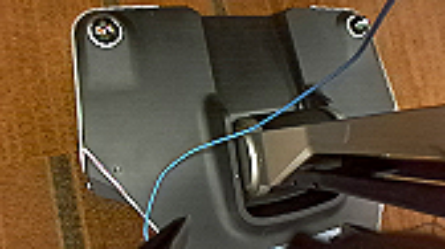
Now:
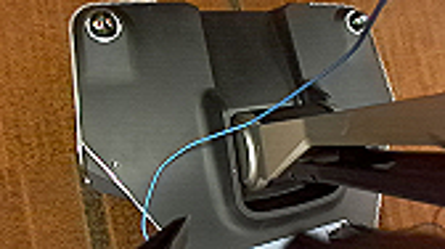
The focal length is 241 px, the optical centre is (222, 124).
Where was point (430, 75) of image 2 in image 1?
[421, 76]
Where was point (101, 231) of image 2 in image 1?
[75, 236]
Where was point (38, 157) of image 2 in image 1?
[9, 160]
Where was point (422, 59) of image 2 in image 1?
[413, 60]
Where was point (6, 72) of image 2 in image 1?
out of view
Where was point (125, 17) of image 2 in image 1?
moved
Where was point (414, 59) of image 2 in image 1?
[405, 60]
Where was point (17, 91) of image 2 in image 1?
out of view
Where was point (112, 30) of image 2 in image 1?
moved
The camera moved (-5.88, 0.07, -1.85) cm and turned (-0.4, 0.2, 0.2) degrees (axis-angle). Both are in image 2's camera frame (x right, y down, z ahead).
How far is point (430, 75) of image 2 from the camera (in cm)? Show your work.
In image 1: (421, 76)
Lens distortion: small
Without the rotation = (421, 76) rotated by (0.4, -0.2, -0.2) degrees = (420, 74)
Parallax in x = 420 − 430 = -10 px
Pixels from centre = 420 − 222 = 198 px
Depth = (focal length × move right − pixels from centre × move ahead) / parallax = (241 × (-5.88) − 198 × (-1.85)) / (-10) = (-1417.08 − (-366.3)) / (-10) = -1050.78 / (-10) = 105.1 cm
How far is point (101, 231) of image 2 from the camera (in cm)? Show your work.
In image 1: (75, 236)
Lens distortion: small
Without the rotation = (75, 236) rotated by (0.4, -0.2, -0.2) degrees = (75, 235)
Parallax in x = 75 − 101 = -26 px
Pixels from centre = 75 − 222 = -147 px
Depth = (focal length × move right − pixels from centre × move ahead) / parallax = (241 × (-5.88) − (-147) × (-1.85)) / (-26) = (-1417.08 − 271.95) / (-26) = -1689.03 / (-26) = 65.0 cm
